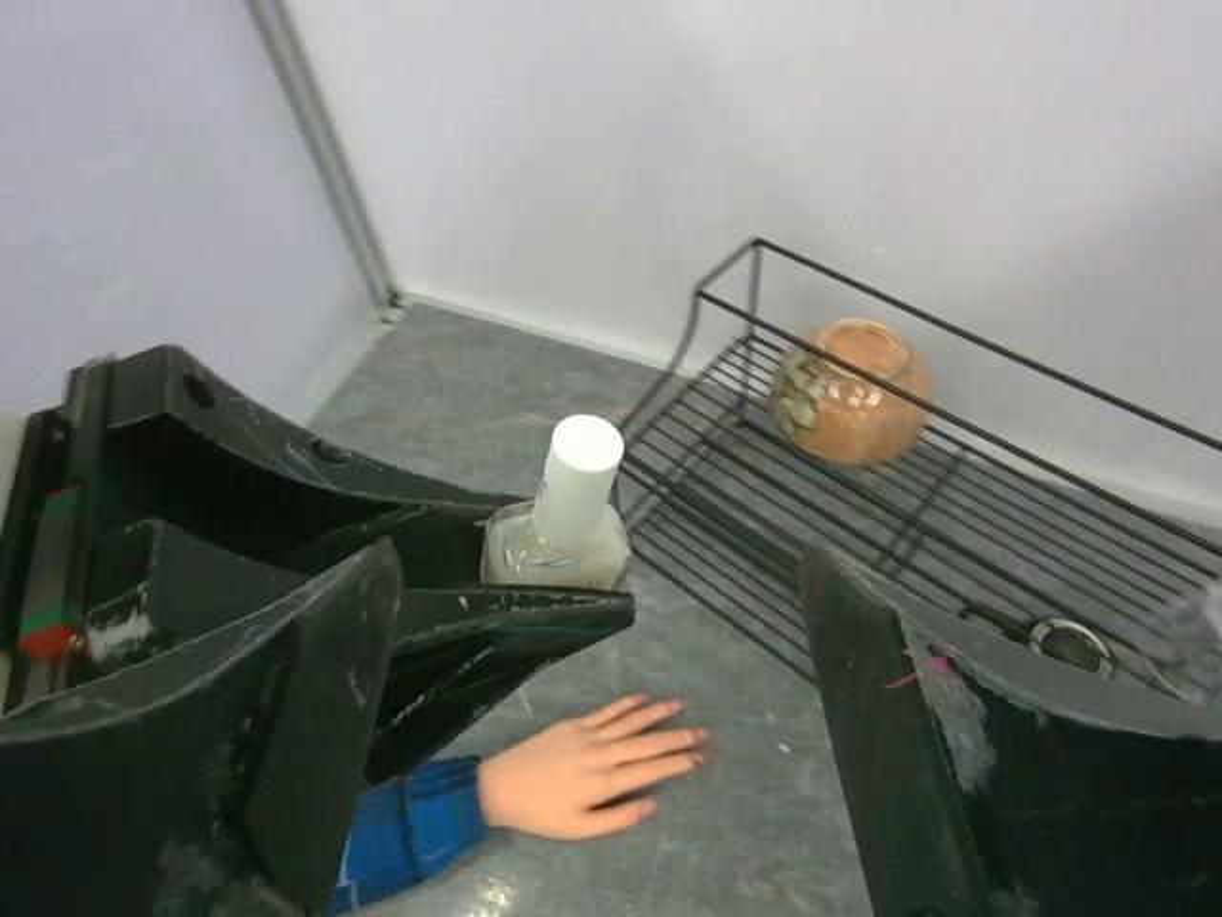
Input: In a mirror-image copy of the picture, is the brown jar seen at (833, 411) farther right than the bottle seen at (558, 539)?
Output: No
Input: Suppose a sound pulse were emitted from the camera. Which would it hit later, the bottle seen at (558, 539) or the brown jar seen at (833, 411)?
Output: The brown jar
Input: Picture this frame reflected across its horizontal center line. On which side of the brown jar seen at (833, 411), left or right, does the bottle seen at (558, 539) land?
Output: Left
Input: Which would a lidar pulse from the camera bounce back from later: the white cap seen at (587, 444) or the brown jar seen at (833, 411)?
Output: The brown jar
